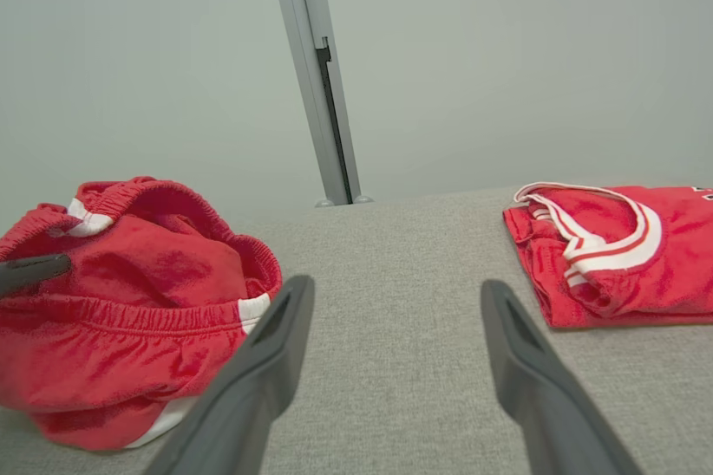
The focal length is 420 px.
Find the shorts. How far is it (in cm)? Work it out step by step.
Position in the image: (126, 306)
Edges: (26, 414), (194, 192)
Span in pixels = sqrt((194 - 26)**2 + (414 - 192)**2) = 278 px
True span ~ 15.0 cm
Depth = focal length * true span / span in pixels = 420 * 15.0 / 278 = 22.7 cm
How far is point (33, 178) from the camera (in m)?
0.736
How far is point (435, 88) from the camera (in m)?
0.650
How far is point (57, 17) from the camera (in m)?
0.599
